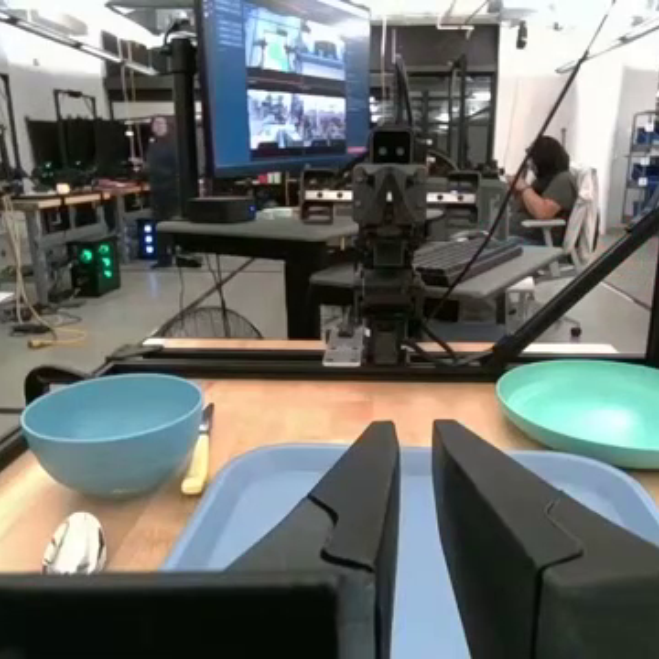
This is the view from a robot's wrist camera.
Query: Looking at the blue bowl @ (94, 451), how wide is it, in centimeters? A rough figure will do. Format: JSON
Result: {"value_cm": 13}
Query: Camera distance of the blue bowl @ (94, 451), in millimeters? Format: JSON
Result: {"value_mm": 459}
